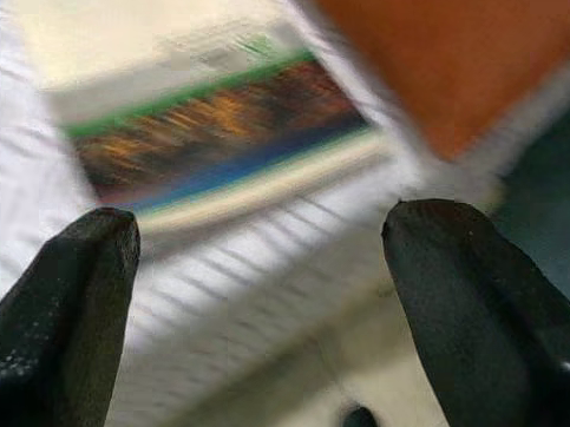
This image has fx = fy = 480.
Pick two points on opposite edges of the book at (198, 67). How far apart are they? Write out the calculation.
Real size: about 19.5 cm
Endpoints: (58, 120), (297, 31)
Size in the image = sqrt((297 - 58)^2 + (120 - 31)^2) = 255 px
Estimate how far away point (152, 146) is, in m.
0.310
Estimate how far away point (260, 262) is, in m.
0.299
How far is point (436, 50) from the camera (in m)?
0.304
